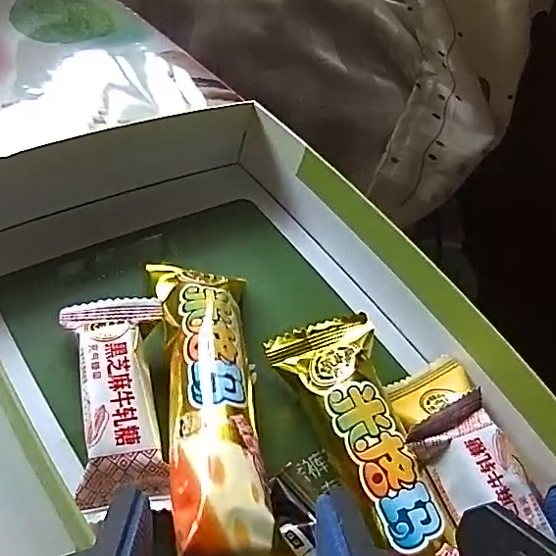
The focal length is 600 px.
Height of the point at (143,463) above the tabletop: 0.021 m
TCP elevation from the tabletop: 0.045 m
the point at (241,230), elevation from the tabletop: 0.000 m
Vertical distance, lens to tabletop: 0.169 m
